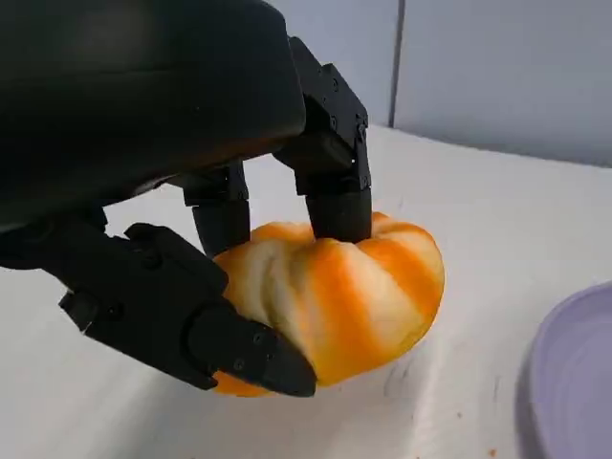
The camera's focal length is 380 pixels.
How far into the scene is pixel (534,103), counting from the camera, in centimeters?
40 cm
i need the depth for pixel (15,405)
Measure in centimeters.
19 cm
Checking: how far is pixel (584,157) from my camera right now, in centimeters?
41 cm
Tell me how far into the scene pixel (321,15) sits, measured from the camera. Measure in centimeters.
44 cm
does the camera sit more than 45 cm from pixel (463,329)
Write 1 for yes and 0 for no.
0
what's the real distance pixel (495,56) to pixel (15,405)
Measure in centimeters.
48 cm
